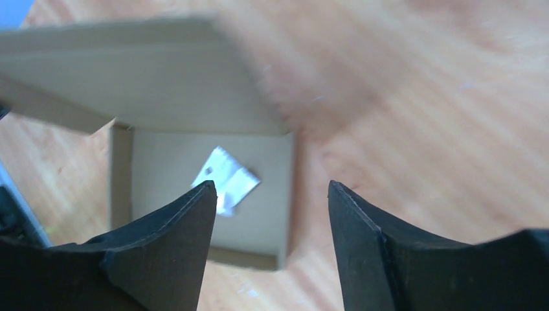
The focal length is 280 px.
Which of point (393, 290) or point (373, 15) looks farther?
point (373, 15)

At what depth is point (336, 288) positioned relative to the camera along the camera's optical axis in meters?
0.271

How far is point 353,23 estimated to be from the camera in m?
0.264

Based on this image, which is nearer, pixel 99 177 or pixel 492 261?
pixel 492 261

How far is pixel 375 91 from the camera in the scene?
0.847 ft

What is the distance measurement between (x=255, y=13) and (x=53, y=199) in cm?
38.4

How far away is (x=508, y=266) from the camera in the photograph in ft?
0.125

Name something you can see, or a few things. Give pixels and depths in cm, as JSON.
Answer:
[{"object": "blurred paper box", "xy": [142, 71], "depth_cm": 16.9}]

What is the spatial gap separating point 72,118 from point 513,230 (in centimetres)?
39.5

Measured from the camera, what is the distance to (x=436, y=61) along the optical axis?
0.242m

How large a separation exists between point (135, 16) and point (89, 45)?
246mm

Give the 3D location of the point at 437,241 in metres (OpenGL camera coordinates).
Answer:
(0.040, -0.021, -0.066)

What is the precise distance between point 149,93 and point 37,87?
84mm

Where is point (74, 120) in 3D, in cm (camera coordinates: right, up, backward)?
(-18.4, 3.1, -25.8)

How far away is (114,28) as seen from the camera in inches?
5.00

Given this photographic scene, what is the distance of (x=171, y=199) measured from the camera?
1.092ft

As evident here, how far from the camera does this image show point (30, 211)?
0.416 m

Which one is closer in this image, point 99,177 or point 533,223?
point 533,223
